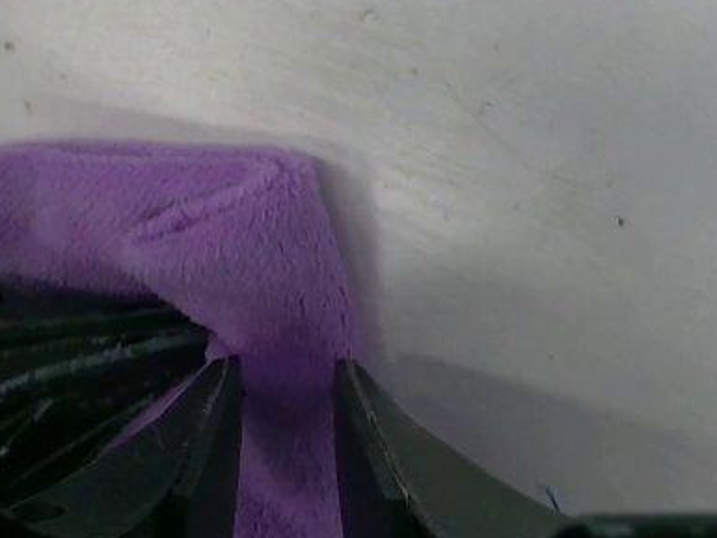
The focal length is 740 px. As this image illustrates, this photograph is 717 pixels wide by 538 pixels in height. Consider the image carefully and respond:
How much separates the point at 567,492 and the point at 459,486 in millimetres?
76

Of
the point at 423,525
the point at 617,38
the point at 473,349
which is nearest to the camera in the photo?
the point at 423,525

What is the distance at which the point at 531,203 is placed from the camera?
0.453 feet

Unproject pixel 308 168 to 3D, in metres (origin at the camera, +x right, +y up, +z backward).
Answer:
(-0.010, 0.020, -0.149)

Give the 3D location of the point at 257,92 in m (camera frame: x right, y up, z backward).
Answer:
(-0.022, 0.038, -0.156)

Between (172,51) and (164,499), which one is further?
(172,51)

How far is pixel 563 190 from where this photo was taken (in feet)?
0.443

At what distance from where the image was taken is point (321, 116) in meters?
0.152

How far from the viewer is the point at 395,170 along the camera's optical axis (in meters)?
0.148

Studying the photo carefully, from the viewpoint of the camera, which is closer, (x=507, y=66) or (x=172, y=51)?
(x=507, y=66)

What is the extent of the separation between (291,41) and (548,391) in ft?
0.285

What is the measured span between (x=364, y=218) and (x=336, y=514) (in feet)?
0.211

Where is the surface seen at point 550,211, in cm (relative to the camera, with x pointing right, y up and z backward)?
(3.5, 1.0, -13.7)

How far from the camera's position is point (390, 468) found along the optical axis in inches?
3.50

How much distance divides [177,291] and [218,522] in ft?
0.186

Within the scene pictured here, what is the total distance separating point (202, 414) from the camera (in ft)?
0.353

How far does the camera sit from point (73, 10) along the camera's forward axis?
0.171 m

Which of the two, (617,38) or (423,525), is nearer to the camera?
(423,525)

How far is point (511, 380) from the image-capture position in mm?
149

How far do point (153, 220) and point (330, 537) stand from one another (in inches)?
3.07

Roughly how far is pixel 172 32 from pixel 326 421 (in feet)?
0.302

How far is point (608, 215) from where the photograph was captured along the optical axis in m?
0.133

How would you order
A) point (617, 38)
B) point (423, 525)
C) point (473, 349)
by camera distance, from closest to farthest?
point (423, 525) → point (617, 38) → point (473, 349)
